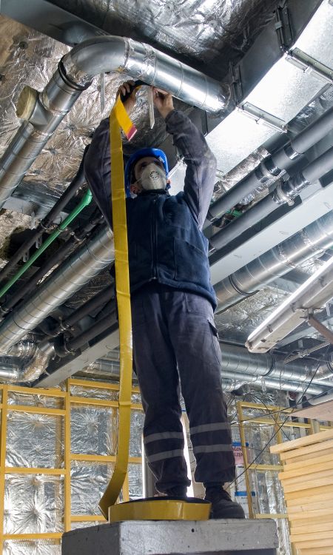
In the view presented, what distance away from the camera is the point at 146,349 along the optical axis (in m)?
1.82

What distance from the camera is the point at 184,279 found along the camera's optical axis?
6.06 feet

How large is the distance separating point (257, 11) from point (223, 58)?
27cm

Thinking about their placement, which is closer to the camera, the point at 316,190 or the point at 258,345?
the point at 316,190

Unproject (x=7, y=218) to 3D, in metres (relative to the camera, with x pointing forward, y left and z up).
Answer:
(3.39, 0.97, 0.36)

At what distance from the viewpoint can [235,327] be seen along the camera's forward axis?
5.25 m

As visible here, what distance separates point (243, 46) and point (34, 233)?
1.58 metres

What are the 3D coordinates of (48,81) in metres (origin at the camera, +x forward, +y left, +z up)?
(2.41, 0.51, 0.85)

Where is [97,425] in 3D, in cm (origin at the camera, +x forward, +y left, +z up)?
(509, 64, -136)

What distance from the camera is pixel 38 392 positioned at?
490 centimetres

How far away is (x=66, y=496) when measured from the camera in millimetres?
4629

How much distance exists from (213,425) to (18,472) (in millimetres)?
3352

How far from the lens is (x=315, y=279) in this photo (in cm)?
313

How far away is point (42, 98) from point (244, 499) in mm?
4575

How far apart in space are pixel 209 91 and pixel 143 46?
359 millimetres

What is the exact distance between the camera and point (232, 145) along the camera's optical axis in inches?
102

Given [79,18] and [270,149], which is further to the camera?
[270,149]

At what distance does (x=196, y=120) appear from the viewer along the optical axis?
2.65 m

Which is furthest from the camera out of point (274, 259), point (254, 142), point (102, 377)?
point (102, 377)

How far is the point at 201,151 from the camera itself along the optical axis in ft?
6.89

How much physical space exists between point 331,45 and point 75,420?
393 centimetres

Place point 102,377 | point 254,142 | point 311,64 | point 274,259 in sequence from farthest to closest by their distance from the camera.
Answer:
point 102,377 → point 274,259 → point 254,142 → point 311,64

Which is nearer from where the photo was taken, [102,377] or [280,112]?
[280,112]
